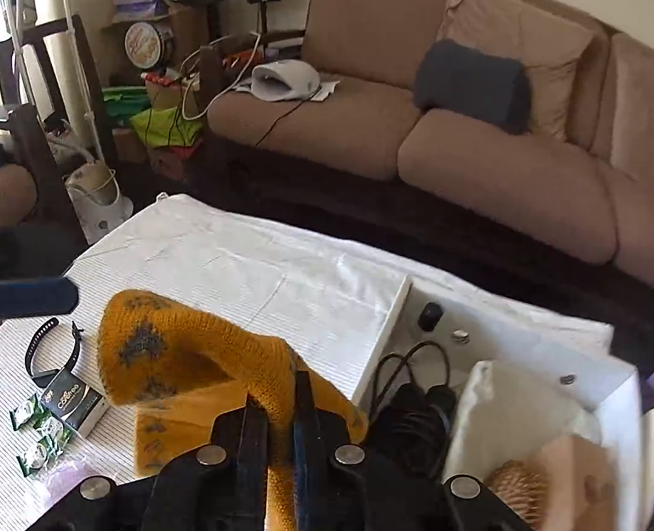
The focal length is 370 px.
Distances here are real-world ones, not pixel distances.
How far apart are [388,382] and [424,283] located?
10.9 centimetres

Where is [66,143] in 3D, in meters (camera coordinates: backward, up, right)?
(-1.056, 0.461, -0.915)

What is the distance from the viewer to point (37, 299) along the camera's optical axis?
133 mm

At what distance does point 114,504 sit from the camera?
0.188ft

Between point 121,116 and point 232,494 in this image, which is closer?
point 232,494

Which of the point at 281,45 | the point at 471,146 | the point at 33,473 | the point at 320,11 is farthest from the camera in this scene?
the point at 281,45

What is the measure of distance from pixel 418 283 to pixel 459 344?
8.8 cm

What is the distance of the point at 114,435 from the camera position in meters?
0.325

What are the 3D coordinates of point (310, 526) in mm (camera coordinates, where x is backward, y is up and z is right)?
(-65, -55, -2)

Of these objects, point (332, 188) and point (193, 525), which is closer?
point (193, 525)

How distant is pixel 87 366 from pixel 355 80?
1251 mm

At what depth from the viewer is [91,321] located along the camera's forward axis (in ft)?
1.416

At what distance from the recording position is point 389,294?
502mm

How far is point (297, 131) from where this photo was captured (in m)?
0.976

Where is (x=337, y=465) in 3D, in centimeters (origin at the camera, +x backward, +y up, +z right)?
(-7.8, -4.6, 0.4)

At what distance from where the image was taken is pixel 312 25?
1.335m

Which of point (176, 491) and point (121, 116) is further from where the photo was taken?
point (121, 116)

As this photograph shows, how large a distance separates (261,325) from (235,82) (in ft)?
3.163

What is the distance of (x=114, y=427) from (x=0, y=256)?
33.9cm

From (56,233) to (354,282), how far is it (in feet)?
1.442

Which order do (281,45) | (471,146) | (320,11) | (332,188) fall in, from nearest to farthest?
(471,146)
(332,188)
(320,11)
(281,45)

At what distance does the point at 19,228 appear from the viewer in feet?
0.285

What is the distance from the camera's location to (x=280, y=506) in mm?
99
